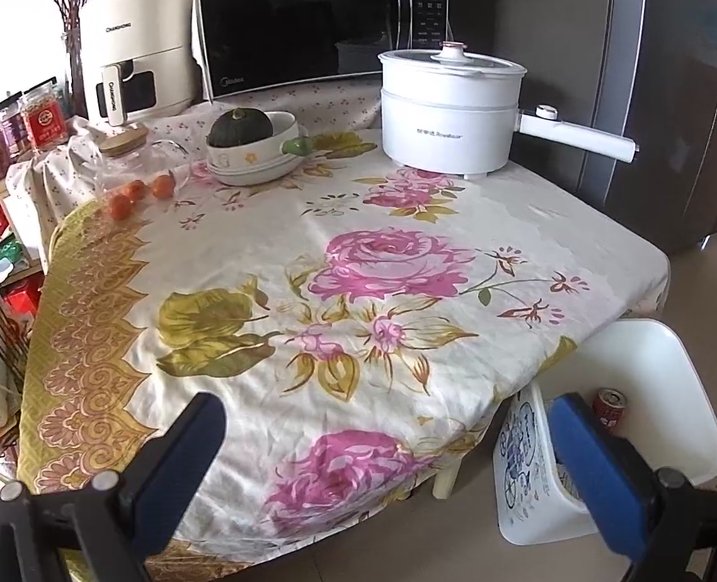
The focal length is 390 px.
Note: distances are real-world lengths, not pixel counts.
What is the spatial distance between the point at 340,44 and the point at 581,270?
1.773ft

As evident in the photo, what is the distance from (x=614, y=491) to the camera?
6.5 cm

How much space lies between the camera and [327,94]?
0.67 m

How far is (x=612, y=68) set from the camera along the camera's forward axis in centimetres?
45.4

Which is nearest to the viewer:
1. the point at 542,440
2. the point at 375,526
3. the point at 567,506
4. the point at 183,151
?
the point at 567,506

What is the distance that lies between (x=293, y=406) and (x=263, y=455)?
1.83 inches

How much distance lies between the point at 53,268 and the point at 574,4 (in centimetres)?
95.1

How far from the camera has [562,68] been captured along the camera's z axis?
56.2 centimetres

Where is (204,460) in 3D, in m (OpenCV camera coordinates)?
(-0.043, 0.046, 0.094)

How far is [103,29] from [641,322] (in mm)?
973

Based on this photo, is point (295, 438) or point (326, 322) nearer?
point (295, 438)

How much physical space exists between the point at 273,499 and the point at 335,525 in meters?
0.09

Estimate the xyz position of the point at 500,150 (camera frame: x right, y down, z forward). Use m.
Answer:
(0.216, -0.218, 0.541)

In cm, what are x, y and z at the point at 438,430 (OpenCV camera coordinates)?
(5.9, 10.6, 27.6)

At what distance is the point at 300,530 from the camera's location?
27.8cm

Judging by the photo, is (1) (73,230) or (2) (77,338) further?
(1) (73,230)

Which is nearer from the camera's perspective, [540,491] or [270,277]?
[540,491]

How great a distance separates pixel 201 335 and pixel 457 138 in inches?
16.48

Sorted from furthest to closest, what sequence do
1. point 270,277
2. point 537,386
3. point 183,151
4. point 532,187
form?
point 183,151 → point 532,187 → point 270,277 → point 537,386

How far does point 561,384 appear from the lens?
1.516 ft

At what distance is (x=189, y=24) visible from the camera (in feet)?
1.82

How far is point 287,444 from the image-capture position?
0.26 meters

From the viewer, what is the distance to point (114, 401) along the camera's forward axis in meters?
0.29
